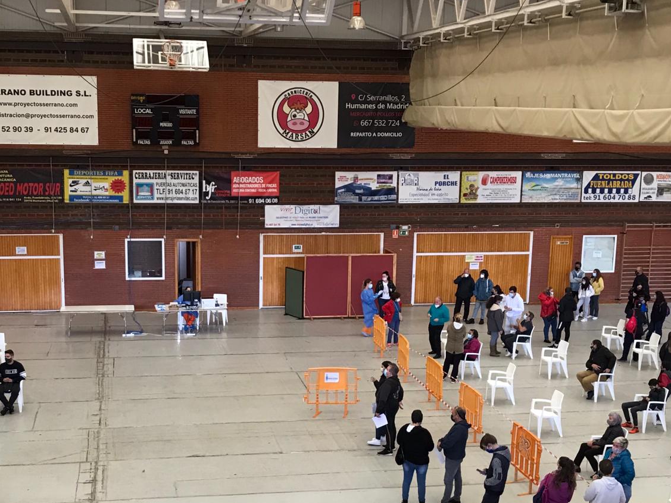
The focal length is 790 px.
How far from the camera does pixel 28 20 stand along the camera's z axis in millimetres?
20235

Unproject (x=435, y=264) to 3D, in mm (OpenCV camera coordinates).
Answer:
(2941, 371, 23593)

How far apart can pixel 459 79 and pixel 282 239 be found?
23.6 feet

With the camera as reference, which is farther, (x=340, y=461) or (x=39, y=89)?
(x=39, y=89)

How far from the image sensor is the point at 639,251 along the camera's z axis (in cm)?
2472

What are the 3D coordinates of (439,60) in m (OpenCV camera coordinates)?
(2.52, -4.67, 19.57)

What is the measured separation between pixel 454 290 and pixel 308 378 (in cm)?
928

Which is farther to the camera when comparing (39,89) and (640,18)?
(39,89)

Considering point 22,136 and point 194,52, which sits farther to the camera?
point 22,136

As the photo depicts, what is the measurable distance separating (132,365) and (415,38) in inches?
436

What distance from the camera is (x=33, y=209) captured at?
2101cm

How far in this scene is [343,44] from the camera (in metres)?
22.1

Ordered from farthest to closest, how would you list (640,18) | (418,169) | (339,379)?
(418,169)
(339,379)
(640,18)

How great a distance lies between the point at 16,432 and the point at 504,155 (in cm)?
1564

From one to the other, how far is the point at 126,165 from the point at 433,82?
847cm

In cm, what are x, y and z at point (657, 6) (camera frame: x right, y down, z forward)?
(439, -334, 1113)

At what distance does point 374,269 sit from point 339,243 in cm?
130

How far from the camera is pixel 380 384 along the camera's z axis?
12609 mm

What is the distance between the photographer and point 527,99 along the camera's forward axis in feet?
47.7

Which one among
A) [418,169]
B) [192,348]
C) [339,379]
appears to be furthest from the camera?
[418,169]

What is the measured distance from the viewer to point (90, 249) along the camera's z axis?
70.4 ft

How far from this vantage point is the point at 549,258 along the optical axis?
79.5 ft

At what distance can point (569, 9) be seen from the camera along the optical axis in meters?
13.1
